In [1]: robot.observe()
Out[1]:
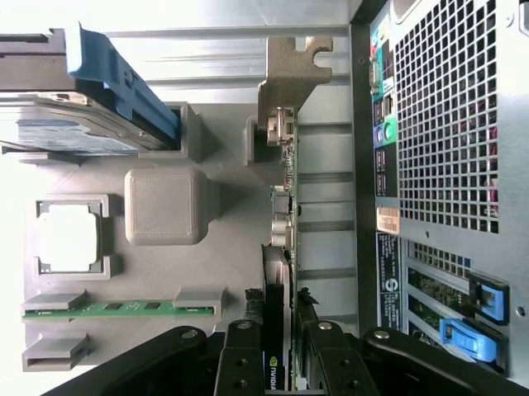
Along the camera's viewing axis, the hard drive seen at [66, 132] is 162 mm out.
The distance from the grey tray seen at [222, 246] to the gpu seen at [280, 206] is 126 mm.
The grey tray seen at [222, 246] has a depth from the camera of 263 mm.
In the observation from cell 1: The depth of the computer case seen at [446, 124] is 161 mm.
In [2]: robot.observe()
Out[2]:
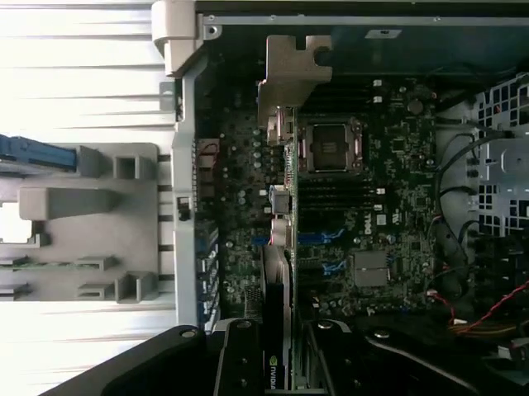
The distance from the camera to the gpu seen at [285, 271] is 137 mm.
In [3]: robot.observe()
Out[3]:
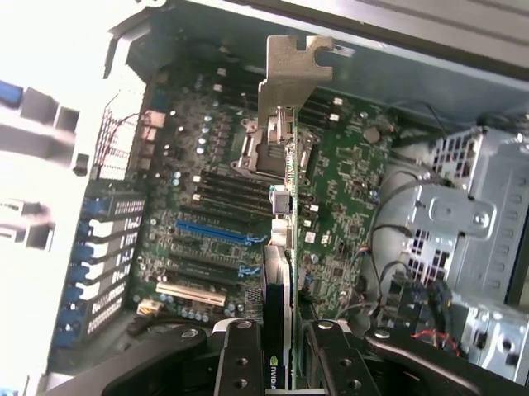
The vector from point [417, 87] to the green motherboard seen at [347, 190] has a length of 144 mm.
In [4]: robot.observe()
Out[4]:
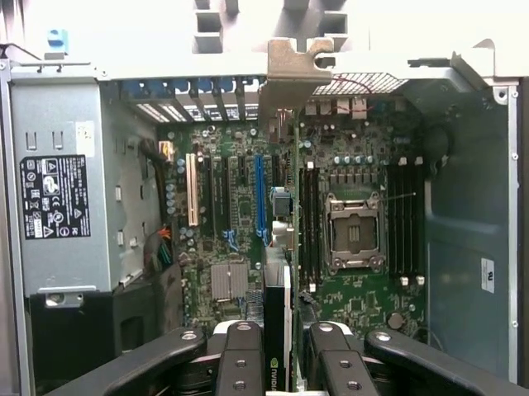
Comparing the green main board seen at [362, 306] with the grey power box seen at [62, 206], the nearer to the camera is the grey power box.
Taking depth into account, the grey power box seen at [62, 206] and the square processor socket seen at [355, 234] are 314 mm apart.
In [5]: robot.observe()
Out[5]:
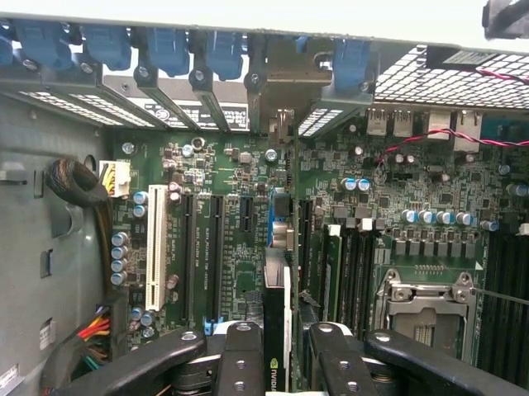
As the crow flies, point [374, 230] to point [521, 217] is 117 mm.
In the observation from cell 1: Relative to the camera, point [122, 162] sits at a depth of 255 mm.
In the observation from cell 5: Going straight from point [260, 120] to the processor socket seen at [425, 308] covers 183 mm.
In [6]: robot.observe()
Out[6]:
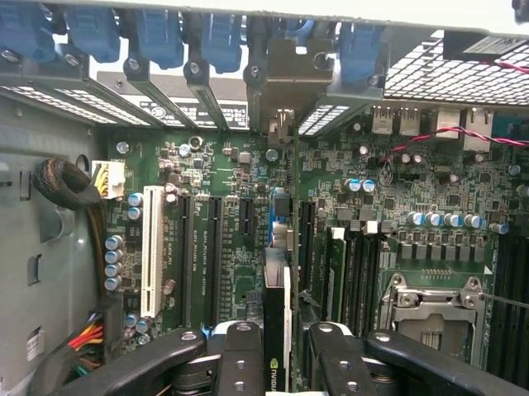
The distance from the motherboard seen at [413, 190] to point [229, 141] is 131 mm.
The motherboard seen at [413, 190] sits 224 mm from the camera.
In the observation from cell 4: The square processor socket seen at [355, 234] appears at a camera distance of 406 mm.
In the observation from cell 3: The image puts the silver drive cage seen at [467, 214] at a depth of 341 mm.
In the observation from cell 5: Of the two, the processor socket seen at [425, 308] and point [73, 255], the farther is the processor socket seen at [425, 308].
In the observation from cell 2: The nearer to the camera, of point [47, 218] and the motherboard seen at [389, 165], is point [47, 218].
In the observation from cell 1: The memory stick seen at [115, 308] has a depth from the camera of 241 mm.
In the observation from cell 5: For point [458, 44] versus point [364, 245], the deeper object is point [364, 245].
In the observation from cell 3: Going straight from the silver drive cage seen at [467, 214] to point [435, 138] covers 132 mm.
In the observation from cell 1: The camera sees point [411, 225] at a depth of 198 mm.
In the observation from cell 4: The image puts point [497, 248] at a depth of 285 mm.
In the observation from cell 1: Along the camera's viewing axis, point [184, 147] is 220 mm out.
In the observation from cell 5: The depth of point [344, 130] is 229 mm.
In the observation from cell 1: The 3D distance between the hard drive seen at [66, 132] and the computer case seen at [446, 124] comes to 191 mm.
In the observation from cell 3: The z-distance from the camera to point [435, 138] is 428 mm.
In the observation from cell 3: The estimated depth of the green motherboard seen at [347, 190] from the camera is 418 mm.
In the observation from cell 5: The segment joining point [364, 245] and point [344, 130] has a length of 83 mm.
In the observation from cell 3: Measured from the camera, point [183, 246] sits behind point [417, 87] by 80 mm.
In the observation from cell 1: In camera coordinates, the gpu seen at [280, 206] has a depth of 149 mm.
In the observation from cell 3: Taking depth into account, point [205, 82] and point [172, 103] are 48 mm apart.
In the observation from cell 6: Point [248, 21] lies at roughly 102 mm from the camera.
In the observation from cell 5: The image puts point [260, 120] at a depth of 175 mm.
